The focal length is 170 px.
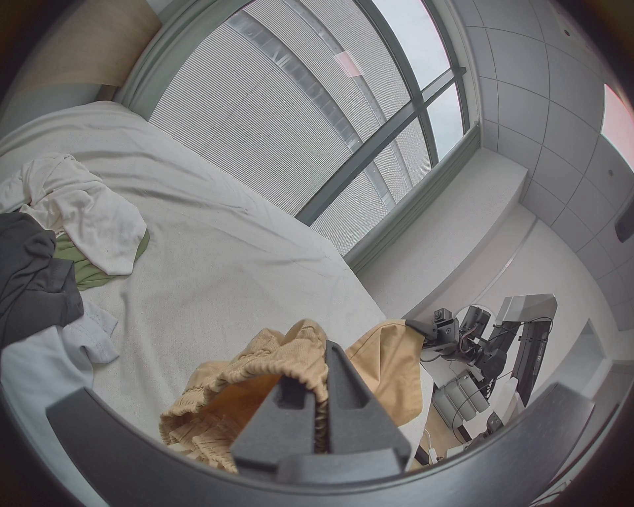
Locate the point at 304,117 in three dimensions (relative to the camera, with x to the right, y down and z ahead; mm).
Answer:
(-84, -948, 995)

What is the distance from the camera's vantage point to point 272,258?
0.55 meters

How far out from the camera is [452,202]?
5.652 feet

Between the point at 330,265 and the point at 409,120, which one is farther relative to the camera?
the point at 409,120

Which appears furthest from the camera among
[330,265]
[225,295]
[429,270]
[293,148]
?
[429,270]

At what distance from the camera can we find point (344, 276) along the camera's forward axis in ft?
3.48

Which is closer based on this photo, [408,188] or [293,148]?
[293,148]

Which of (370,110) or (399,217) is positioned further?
(399,217)

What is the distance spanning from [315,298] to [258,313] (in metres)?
0.26

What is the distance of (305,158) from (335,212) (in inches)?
22.20

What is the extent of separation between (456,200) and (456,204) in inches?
1.92

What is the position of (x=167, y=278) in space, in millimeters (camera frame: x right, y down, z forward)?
(-253, 42, 232)

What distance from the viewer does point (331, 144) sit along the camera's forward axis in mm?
1208

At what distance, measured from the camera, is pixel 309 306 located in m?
0.51

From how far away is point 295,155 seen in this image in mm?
1156

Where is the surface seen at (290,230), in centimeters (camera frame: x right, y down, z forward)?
(-14.8, -12.7, 94.1)

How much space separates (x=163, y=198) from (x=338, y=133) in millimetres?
1293

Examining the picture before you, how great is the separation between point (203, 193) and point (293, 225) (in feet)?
2.07

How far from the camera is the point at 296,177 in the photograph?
1275 millimetres

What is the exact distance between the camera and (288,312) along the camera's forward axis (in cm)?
41.5

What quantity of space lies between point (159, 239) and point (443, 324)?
591 mm

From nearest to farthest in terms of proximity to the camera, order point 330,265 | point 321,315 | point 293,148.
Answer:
point 321,315
point 330,265
point 293,148

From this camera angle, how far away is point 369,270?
210.5 cm
